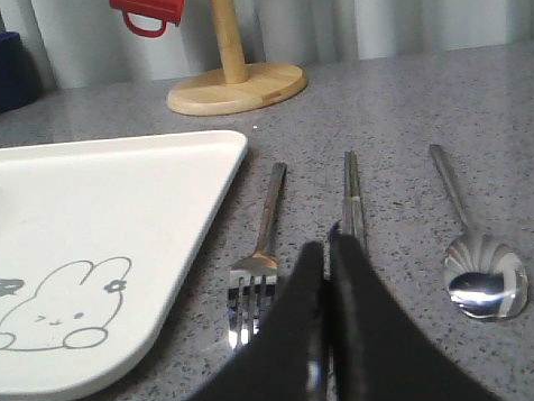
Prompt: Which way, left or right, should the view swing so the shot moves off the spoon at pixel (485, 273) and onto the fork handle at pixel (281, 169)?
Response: left

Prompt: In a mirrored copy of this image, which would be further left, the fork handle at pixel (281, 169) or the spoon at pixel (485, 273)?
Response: the spoon

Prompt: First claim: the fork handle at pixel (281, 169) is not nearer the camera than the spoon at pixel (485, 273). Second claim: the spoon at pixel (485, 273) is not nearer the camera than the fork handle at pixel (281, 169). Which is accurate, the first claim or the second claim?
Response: the first claim

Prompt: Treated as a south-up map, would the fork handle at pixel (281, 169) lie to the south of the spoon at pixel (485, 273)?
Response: yes

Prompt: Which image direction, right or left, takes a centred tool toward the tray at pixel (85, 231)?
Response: left

